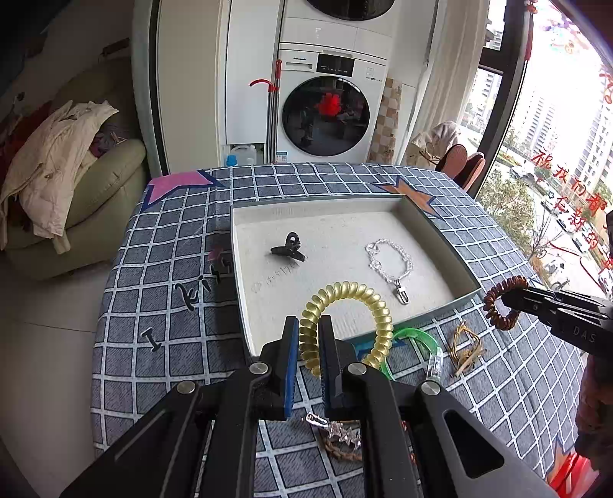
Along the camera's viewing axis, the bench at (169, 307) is 23 cm out.
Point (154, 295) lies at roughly 24 cm from the camera.
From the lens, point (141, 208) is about 34 cm away.
